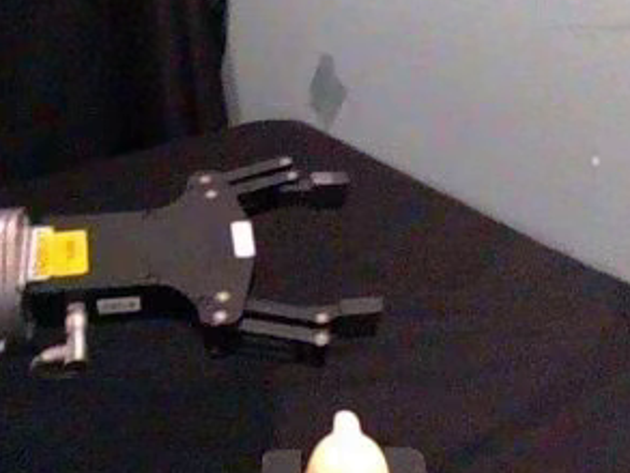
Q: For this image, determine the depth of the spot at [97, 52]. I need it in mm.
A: approximately 938 mm
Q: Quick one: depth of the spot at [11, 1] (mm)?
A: approximately 871 mm
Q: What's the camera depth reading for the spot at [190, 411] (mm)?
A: approximately 475 mm
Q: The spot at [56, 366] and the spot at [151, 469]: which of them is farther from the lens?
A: the spot at [151, 469]
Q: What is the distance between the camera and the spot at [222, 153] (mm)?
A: approximately 813 mm
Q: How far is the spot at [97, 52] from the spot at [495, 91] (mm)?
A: approximately 504 mm
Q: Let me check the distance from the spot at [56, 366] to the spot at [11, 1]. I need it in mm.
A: approximately 644 mm
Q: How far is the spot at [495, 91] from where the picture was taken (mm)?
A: approximately 617 mm
